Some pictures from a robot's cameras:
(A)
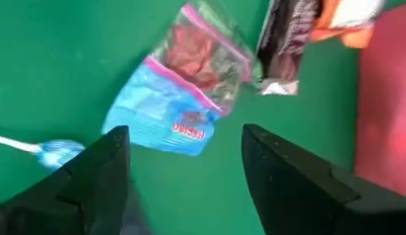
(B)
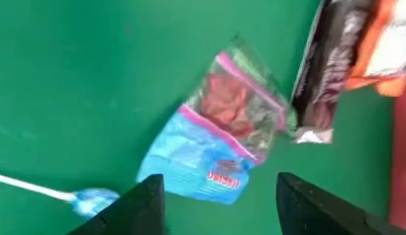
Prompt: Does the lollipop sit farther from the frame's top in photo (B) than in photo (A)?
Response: yes

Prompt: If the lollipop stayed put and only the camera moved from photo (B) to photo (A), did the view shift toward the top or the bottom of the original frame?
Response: the bottom

